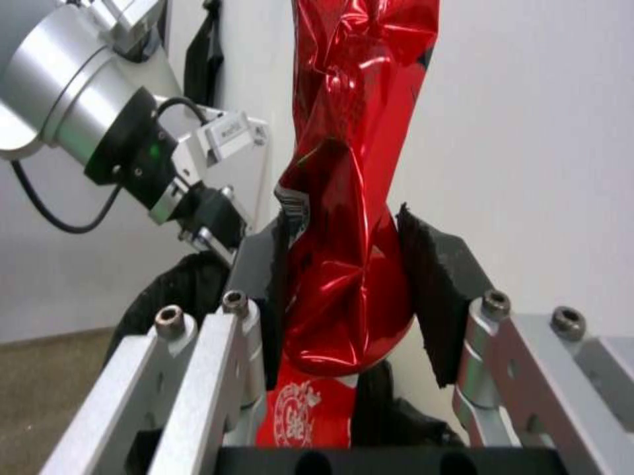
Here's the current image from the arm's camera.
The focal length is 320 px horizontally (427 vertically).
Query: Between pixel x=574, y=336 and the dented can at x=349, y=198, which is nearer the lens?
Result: pixel x=574, y=336
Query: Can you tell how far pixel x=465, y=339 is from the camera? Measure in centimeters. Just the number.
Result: 8.4
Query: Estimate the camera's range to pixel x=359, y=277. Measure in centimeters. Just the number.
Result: 10.2
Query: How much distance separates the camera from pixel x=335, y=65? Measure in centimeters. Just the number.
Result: 9.5
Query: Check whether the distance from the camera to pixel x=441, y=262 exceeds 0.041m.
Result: yep
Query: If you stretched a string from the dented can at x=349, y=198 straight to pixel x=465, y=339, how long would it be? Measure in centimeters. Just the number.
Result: 4.3
